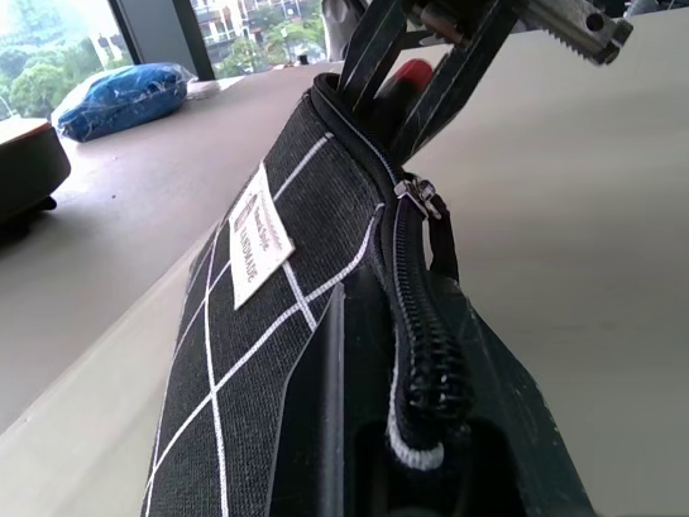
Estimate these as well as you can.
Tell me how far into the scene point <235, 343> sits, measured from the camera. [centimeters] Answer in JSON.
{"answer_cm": 13.7}

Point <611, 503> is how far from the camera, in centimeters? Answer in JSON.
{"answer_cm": 12.7}

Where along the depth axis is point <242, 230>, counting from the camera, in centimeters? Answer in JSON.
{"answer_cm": 16.7}

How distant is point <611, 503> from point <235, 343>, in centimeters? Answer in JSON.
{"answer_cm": 10.8}

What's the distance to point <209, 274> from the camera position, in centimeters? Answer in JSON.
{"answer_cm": 18.1}

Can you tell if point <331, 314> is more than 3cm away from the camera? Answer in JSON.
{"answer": true}

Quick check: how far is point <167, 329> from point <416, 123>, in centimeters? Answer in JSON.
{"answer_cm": 15.4}

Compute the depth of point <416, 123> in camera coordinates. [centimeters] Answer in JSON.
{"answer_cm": 14.8}

